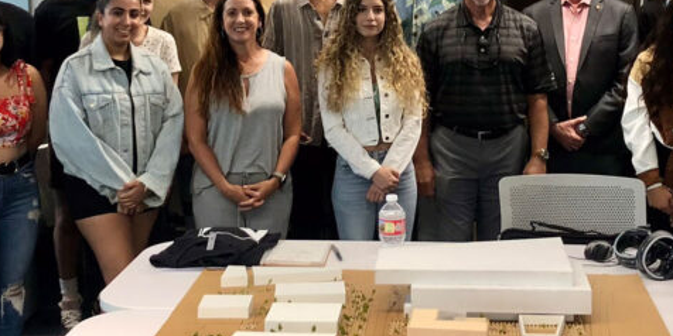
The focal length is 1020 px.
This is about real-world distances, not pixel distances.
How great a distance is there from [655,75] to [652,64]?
4cm

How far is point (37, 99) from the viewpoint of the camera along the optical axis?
11.6 feet

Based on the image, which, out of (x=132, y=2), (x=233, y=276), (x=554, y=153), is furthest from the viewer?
(x=554, y=153)

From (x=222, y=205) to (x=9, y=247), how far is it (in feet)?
2.37

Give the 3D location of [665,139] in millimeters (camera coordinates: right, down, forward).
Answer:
(1130, -99, 3430)

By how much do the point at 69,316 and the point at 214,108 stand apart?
1.22 metres

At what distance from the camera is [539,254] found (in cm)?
214

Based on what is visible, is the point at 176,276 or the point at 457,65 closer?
the point at 176,276

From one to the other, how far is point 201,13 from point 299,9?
481 mm

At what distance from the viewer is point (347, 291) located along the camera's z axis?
2204 mm

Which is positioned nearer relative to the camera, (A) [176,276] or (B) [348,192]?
(A) [176,276]

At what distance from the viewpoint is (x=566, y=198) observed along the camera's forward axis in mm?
2978

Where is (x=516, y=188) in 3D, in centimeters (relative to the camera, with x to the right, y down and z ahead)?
(53, 6, 299)

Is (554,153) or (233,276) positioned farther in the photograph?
(554,153)

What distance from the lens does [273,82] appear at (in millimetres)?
3538

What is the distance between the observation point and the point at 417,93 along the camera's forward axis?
352cm

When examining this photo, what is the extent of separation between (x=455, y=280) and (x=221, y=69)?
66.5 inches

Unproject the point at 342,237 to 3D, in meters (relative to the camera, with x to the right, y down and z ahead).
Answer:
(0.03, 0.25, 3.66)

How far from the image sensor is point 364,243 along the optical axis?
268 centimetres

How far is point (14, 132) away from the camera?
3.42m

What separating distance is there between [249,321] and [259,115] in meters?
1.51

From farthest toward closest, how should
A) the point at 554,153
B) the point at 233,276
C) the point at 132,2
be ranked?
the point at 554,153
the point at 132,2
the point at 233,276

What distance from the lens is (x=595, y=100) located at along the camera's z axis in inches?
158
